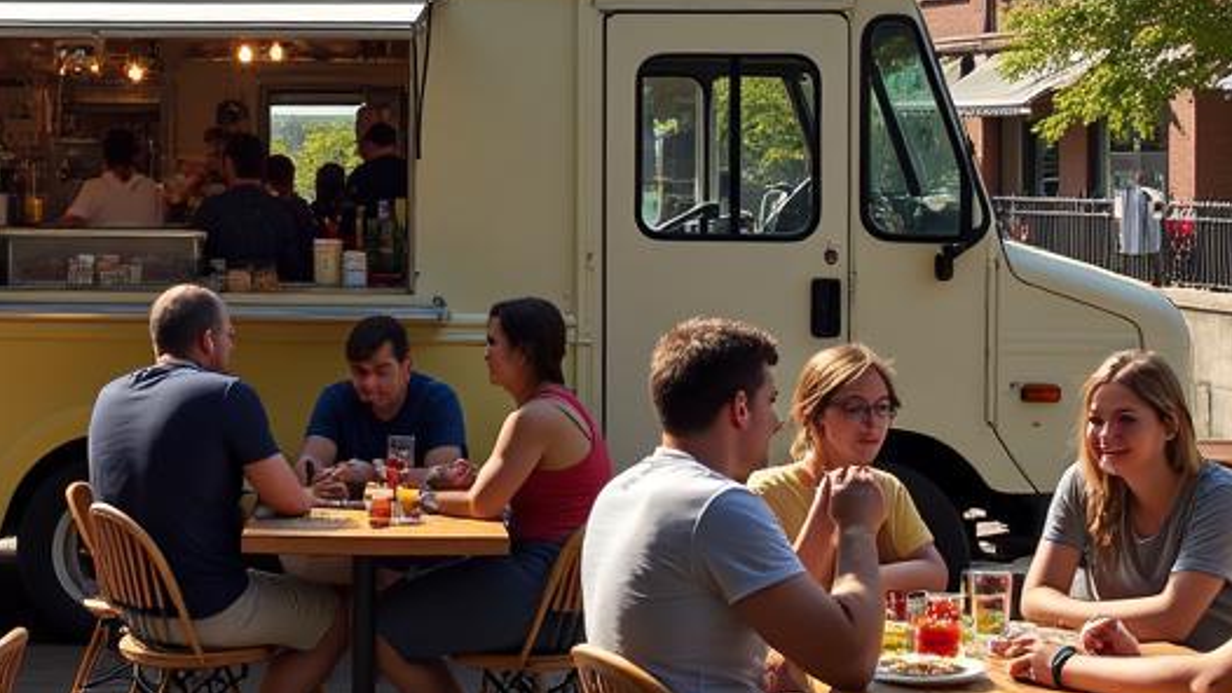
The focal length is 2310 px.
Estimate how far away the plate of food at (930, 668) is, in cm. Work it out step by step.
Opposite edges: (874, 669), (988, 677)
Actual size ≈ 23.1 cm
Size in pixels = √((988 - 874)² + (677 - 669)²) = 114 px
Depth = focal length · actual size / size in pixels = 2310 · 23.1 / 114 = 468.1 cm
